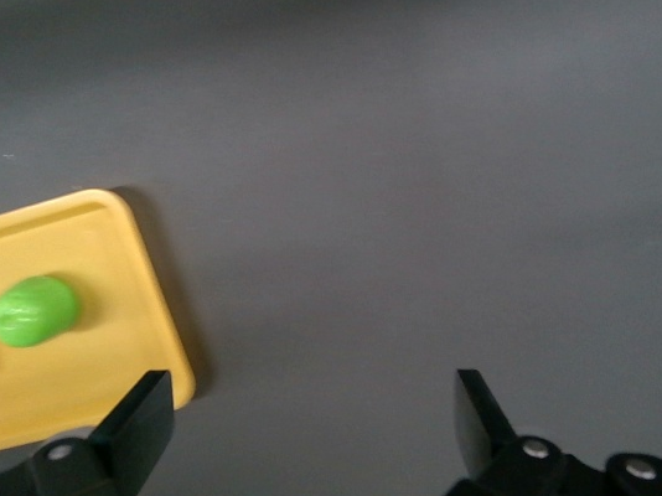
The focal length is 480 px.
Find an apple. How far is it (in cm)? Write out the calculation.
Pixel: (32, 311)
Edges: (18, 282), (45, 339)
Size in pixels = sqrt((45 - 18)^2 + (339 - 282)^2) = 63 px
Actual size ≈ 6.8 cm
Distance = focal length * actual size / size in pixels = 480 * 6.8 / 63 = 51.8 cm
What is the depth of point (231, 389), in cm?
56.7
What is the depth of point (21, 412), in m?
0.58
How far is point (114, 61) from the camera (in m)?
0.49
